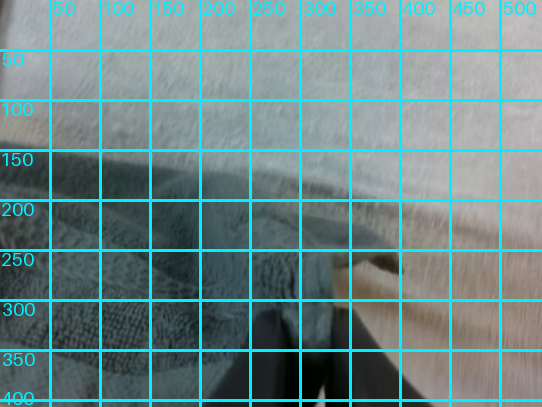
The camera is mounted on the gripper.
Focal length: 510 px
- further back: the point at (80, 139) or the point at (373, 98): the point at (80, 139)
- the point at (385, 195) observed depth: 379 mm
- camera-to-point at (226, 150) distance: 414 mm
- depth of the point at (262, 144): 407 mm
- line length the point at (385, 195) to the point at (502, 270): 94 mm
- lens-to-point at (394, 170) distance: 379 mm
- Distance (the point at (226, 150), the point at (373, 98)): 121 mm
